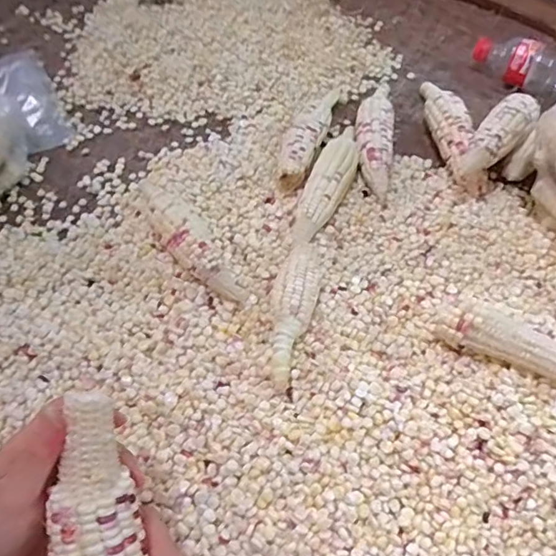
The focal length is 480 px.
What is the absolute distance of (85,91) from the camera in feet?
2.440

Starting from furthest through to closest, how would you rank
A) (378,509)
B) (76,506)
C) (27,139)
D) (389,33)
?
1. (389,33)
2. (27,139)
3. (378,509)
4. (76,506)

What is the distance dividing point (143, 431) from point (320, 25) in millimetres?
735

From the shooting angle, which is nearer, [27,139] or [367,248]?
[367,248]

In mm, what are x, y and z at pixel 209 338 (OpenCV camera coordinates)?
(-64, 59, 453)

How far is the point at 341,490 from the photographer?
1.198 feet

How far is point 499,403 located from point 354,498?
0.150 meters

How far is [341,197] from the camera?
22.37 inches

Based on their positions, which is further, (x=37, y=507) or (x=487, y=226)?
(x=487, y=226)

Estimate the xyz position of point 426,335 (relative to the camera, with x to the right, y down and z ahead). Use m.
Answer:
(0.145, 0.056, 0.457)

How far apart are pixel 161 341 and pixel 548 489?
36.3cm

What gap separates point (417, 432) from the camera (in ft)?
1.268

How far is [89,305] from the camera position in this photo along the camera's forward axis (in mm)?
506

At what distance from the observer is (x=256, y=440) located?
0.395m

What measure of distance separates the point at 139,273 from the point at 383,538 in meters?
0.349

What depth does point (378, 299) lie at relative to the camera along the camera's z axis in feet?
1.613

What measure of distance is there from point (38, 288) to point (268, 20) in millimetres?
600

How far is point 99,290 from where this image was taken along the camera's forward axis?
0.517 meters

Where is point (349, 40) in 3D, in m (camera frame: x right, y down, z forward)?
(0.121, -0.389, 0.836)

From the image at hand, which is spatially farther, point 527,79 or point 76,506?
point 527,79

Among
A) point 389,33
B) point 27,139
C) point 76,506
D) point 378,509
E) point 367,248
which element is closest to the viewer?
point 76,506

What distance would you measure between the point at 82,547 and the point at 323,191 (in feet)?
1.323

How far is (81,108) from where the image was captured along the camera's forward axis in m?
0.723
